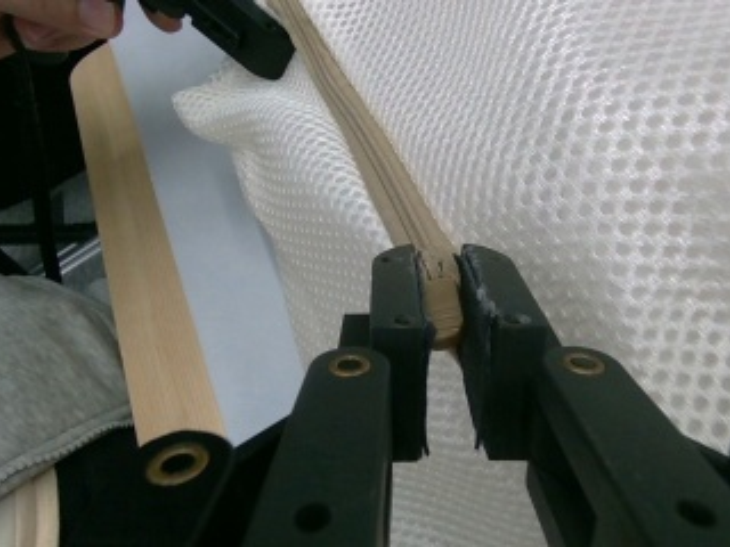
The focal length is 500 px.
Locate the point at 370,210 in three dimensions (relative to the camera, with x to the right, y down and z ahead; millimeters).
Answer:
(2, -19, 152)

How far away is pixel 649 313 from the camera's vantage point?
0.293 ft

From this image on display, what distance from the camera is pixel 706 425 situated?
84mm

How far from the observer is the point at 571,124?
0.356 feet

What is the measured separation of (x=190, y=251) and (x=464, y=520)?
20.9 cm

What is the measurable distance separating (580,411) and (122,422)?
283 millimetres

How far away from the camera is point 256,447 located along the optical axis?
0.215 feet

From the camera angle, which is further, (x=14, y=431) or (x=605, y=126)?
(x=14, y=431)

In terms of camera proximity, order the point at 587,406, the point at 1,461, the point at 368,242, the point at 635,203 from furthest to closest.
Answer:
the point at 1,461
the point at 368,242
the point at 635,203
the point at 587,406

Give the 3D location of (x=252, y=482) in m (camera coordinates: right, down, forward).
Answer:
(-0.014, 0.026, 0.064)

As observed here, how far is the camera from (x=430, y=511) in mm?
141

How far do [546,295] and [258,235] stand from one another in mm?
187

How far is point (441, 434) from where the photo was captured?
14.2 cm

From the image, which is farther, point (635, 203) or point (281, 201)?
point (281, 201)

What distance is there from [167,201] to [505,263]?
0.864 ft

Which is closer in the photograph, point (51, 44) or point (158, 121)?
point (51, 44)

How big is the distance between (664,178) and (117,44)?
46.0 centimetres

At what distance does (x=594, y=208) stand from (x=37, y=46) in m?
0.267

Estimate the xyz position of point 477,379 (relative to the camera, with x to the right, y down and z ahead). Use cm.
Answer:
(1.9, 1.8, 8.1)

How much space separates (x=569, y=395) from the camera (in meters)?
0.063

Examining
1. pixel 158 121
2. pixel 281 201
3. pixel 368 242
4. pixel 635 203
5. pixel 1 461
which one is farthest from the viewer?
pixel 158 121

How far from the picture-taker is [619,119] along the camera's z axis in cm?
9.9

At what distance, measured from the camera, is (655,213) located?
9.2 cm
